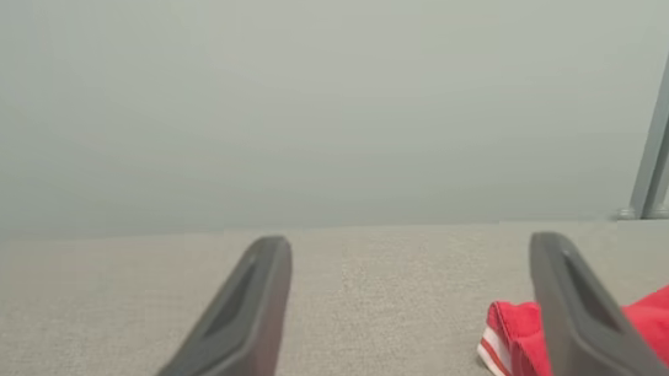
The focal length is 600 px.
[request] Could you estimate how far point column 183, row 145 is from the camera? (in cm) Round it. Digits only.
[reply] 77
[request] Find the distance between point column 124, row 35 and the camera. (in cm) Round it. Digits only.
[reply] 72
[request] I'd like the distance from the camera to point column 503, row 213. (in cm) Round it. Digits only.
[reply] 86
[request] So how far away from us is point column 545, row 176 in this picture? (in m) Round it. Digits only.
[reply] 0.84
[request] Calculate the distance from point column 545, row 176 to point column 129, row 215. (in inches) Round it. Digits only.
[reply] 22
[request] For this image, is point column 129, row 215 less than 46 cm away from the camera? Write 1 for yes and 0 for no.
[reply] 0
